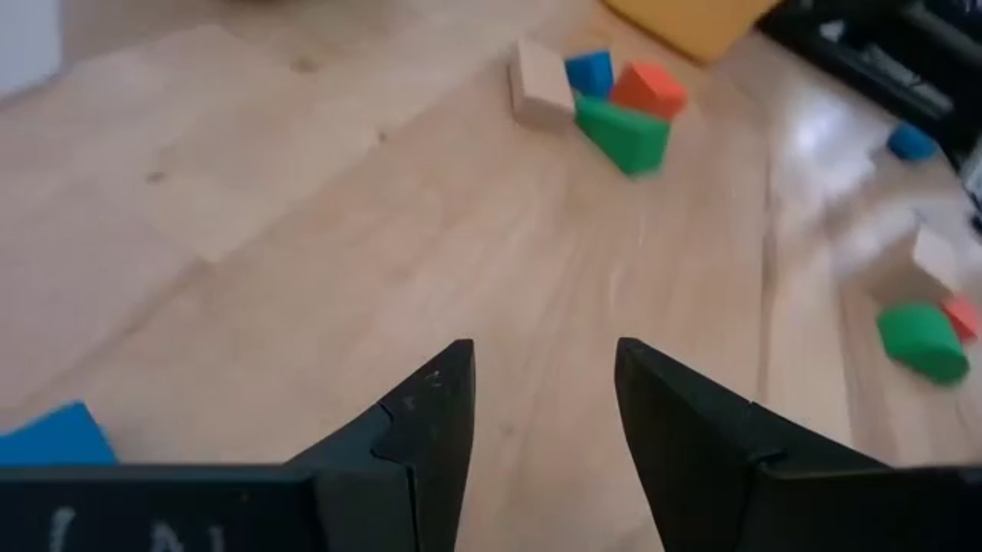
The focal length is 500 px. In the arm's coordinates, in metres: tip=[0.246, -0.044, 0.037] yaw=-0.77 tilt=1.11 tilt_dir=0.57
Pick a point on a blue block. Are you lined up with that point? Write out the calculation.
Blue block: at (59, 437)
Spot straight below the gripper: (466, 442)
Offset right in the image ≈ -0.091 m
Offset up in the image ≈ -0.014 m
Image right, in the arm's axes = (cos(yaw), sin(yaw)) = (cos(-0.77), sin(-0.77)) = (0.718, -0.696)
Image up, in the arm's axes = (-sin(yaw), cos(yaw)) = (0.696, 0.718)
Move = offset right · image right + offset up · image up = -0.091 · (0.718, -0.696) + (-0.014) · (0.696, 0.718) = (-0.075, 0.053) m
Target = tip + move = (0.246, -0.044) + (-0.075, 0.053) = (0.171, 0.009) m
Distance to move = √((-0.075)² + 0.053²) = 0.092 m
Lined up (within 0.02 m)? 0.092 ≥ 0.02, so no
